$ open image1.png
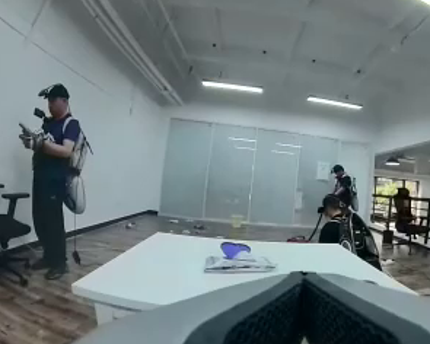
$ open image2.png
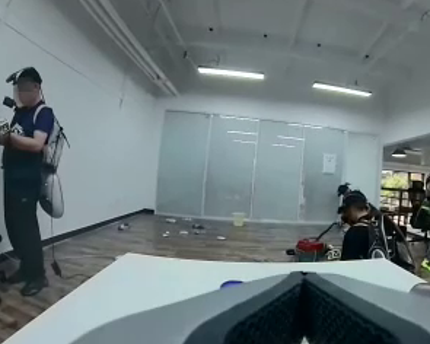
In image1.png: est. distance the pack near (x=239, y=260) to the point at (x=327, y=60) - 4.57 m
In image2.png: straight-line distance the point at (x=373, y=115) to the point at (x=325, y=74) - 1.64 m
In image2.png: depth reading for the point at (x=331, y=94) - 4.56 m
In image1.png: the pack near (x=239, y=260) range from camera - 0.66 m
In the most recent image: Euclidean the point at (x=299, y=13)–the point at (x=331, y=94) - 2.35 m
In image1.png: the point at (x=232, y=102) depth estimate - 5.37 m
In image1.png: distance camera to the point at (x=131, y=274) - 0.60 m
